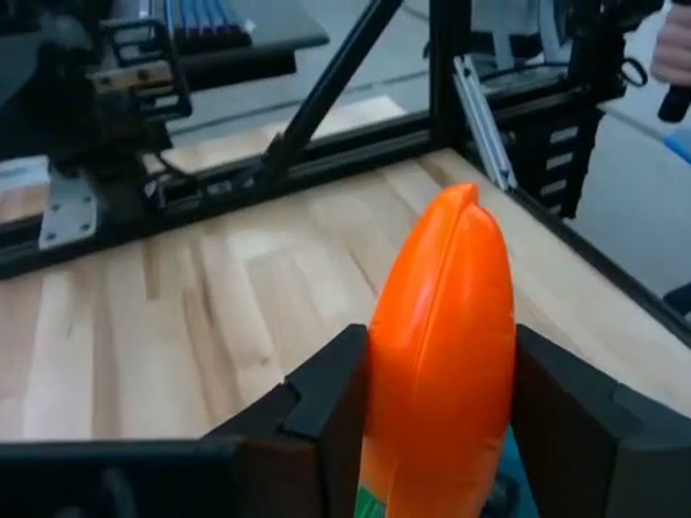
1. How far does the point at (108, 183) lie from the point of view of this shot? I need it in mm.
453 millimeters
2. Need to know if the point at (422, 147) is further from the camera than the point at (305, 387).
yes
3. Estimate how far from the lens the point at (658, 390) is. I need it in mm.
299 millimeters
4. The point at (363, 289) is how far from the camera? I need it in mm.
407 millimeters
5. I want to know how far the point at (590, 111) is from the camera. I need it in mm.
603 millimeters
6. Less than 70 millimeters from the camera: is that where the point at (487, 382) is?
no
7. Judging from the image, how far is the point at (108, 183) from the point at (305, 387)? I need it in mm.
444 millimeters
